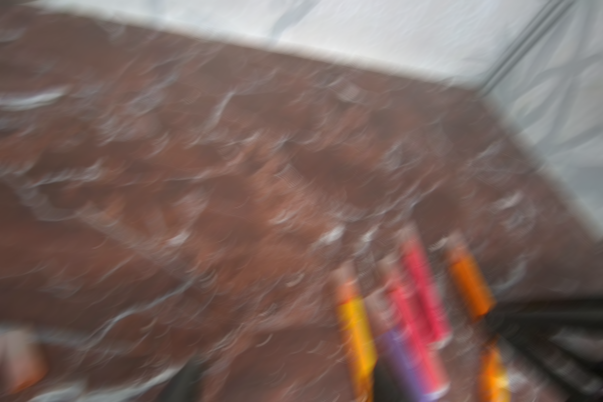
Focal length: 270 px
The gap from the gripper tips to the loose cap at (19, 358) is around 200mm.
